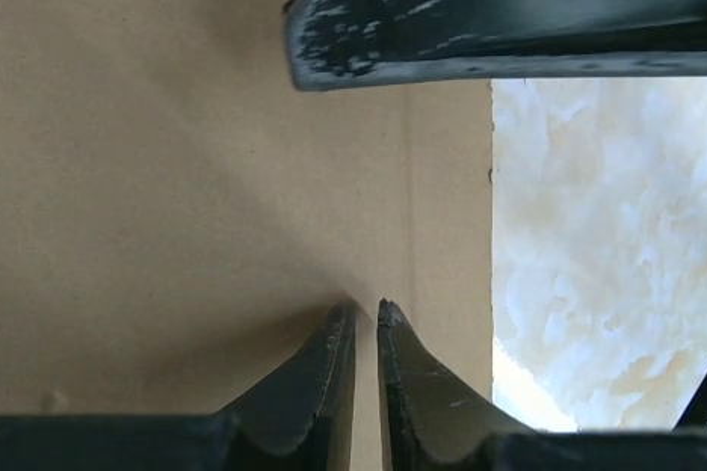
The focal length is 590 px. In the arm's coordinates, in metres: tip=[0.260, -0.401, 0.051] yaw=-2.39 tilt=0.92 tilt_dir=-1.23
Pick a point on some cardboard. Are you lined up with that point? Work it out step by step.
Cardboard: at (118, 219)
Spot straight below the gripper: (353, 314)
Gap right in the image ~ -0.057 m
Gap up in the image ~ 0.026 m
Image right, in the arm's axes = (cos(yaw), sin(yaw)) = (cos(-2.39), sin(-2.39)) = (-0.731, -0.683)
Image up, in the arm's axes = (-sin(yaw), cos(yaw)) = (0.683, -0.731)
Move = gap right * image right + gap up * image up = -0.057 * (-0.731, -0.683) + 0.026 * (0.683, -0.731) = (0.059, 0.020) m
Target = tip + move = (0.260, -0.401) + (0.059, 0.020) = (0.319, -0.381) m
Distance to move = sqrt(0.059**2 + 0.020**2) = 0.062 m
Lined up (within 0.02 m)? 0.062 >= 0.02, so no
